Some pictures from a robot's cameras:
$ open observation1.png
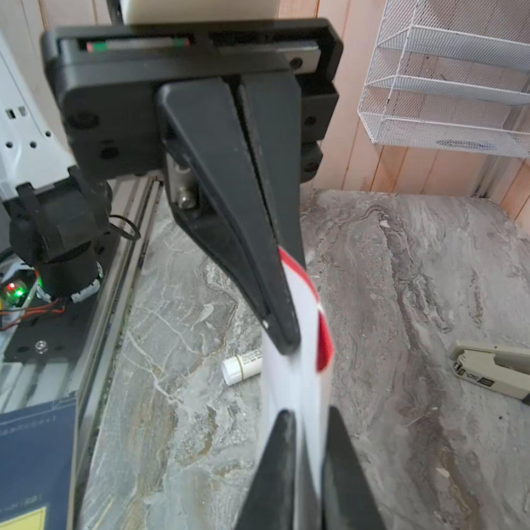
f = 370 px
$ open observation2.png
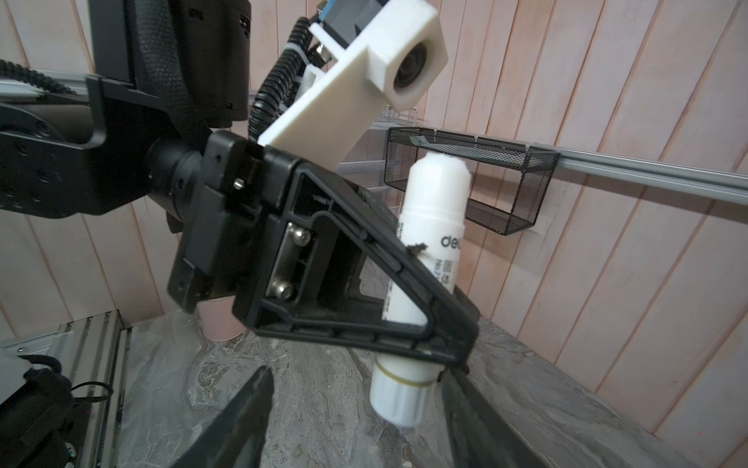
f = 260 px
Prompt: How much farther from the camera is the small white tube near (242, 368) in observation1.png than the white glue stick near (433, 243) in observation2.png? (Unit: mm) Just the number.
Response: 300

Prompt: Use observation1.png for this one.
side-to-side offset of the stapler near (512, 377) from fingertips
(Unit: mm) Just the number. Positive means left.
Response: -248

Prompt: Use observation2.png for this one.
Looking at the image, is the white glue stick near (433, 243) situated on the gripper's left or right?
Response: right

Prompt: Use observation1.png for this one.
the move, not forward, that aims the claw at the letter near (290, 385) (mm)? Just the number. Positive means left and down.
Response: [4, -1]

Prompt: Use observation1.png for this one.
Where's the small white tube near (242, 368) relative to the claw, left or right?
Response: left

